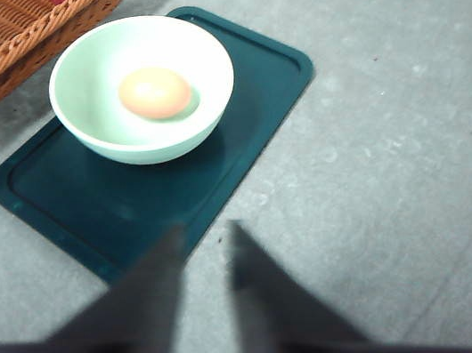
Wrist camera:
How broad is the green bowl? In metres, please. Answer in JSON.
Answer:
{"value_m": 0.132}
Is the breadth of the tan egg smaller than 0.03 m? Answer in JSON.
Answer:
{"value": false}
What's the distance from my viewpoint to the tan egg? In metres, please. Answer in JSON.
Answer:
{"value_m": 0.327}
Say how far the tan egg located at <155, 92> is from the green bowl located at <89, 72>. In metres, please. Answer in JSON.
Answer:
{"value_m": 0.056}
